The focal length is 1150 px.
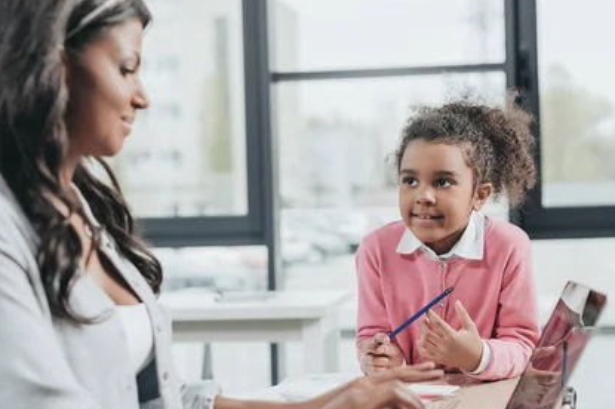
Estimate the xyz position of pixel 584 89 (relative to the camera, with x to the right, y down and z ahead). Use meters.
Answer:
(1.04, -0.43, 4.36)

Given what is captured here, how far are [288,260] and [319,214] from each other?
220mm

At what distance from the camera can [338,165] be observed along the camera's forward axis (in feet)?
14.8

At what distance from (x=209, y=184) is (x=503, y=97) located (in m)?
1.26

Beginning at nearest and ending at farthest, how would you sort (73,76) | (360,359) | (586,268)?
(73,76), (360,359), (586,268)

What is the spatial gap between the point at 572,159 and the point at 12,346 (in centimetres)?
353

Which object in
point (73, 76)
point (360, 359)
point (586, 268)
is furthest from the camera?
point (586, 268)

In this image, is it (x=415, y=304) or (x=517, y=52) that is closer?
(x=415, y=304)

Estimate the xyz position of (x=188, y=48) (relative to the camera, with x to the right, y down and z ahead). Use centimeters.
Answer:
(-47, -62, 456)

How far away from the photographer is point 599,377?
14.2 feet

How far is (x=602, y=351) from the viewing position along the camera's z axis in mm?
4353

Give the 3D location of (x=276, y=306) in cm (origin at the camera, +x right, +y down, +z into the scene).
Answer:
(-10, 31, 351)

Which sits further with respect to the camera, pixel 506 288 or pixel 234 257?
pixel 234 257

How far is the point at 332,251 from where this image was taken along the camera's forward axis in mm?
4507

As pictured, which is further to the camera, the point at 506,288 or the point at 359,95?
the point at 359,95

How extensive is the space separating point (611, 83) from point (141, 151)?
6.06ft

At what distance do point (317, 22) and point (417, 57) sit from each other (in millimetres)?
409

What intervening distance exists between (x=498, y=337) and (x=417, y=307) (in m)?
0.17

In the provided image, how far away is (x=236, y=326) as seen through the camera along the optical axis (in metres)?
3.57

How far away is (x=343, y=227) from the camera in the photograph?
4492 millimetres

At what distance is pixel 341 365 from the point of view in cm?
443

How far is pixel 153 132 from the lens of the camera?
4593 millimetres

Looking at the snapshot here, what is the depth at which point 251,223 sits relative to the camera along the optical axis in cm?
450
